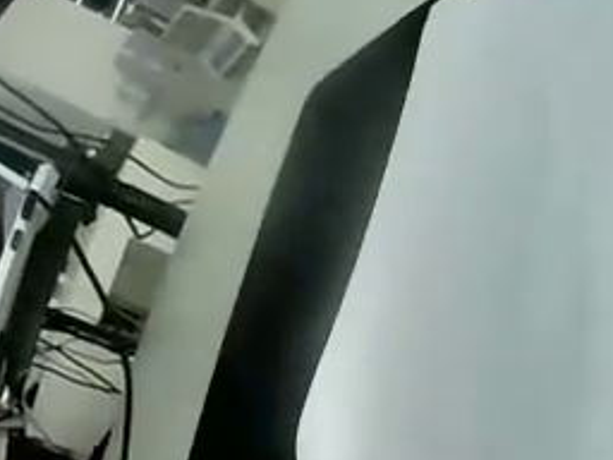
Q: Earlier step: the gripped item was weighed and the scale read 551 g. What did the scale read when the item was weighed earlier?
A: 551 g
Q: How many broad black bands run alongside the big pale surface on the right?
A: Just one
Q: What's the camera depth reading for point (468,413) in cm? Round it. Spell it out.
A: Ten centimetres.
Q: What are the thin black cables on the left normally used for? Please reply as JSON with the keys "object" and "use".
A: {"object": "black cables", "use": "carrying power or data between devices"}
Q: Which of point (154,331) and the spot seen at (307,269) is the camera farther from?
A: Point (154,331).
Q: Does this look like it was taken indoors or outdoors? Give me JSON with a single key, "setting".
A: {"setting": "indoors"}
